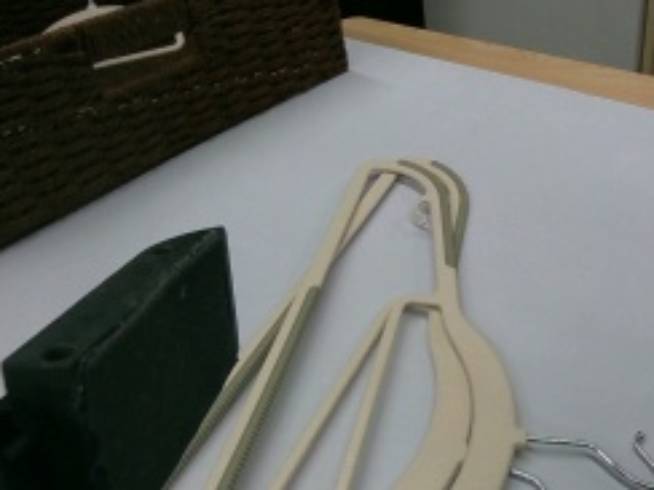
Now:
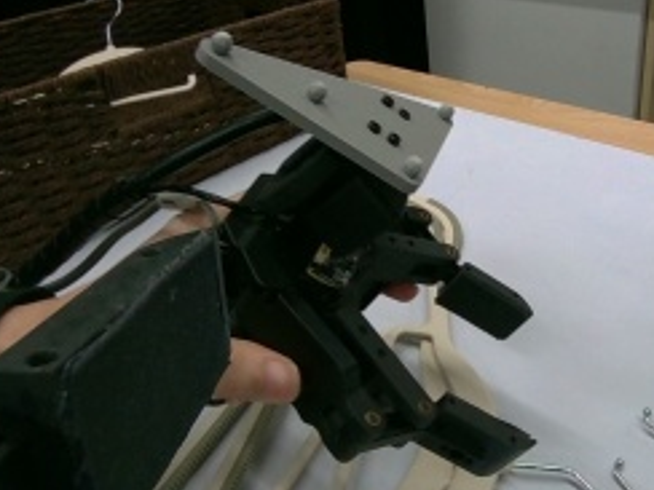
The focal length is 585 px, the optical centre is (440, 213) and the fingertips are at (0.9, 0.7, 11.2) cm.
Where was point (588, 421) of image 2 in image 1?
[607, 392]
